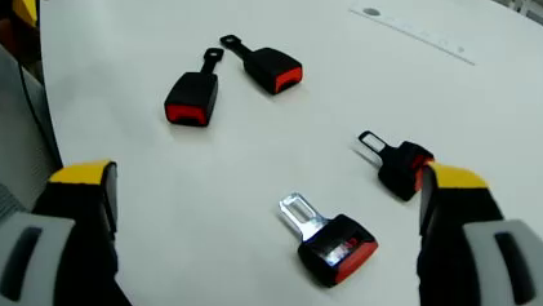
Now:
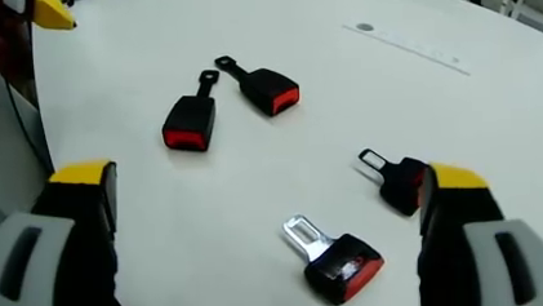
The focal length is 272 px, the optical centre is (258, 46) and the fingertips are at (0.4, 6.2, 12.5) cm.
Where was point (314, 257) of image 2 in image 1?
[307, 236]
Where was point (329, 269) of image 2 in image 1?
[322, 249]
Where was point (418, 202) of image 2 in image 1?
[416, 187]
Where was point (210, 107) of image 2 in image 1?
[213, 84]
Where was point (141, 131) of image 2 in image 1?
[143, 105]
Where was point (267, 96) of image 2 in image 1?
[270, 74]
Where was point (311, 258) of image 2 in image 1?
[305, 238]
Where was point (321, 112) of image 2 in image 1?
[324, 92]
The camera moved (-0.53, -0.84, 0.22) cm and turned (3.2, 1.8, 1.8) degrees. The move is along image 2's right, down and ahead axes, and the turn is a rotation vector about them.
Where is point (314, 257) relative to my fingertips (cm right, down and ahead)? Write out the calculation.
Same point in image 1: (307, 236)
Lens distortion: too large to triangulate
Depth ≈ 16.2 cm
Right of the camera ≈ 4.3 cm
Down from the camera ≈ 16.5 cm
From the fingertips = (right, down, depth) - fingertips = (4.3, 16.5, 16.2) - (0.4, 6.2, 12.5) = (3.9, 10.3, 3.7) cm
Between the fingers? no
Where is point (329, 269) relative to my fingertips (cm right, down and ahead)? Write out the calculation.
Same point in image 1: (322, 249)
Lens distortion: too large to triangulate
Depth ≈ 14.2 cm
Right of the camera ≈ 5.1 cm
Down from the camera ≈ 16.0 cm
From the fingertips = (right, down, depth) - fingertips = (5.1, 16.0, 14.2) - (0.4, 6.2, 12.5) = (4.7, 9.8, 1.7) cm
Between the fingers? no
